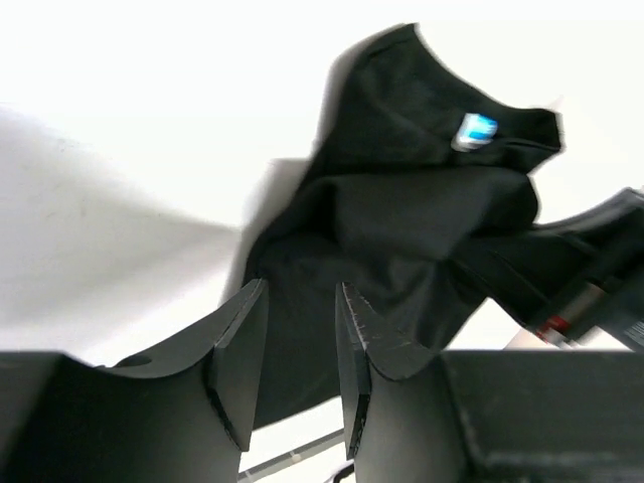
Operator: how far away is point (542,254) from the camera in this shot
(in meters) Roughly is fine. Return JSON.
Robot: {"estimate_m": 0.25}
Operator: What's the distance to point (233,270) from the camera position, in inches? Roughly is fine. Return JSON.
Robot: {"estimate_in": 7}
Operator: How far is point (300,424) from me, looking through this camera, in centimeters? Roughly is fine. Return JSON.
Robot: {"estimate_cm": 36}
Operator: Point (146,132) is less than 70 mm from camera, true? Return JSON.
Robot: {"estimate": false}
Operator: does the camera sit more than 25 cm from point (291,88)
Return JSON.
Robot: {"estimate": false}
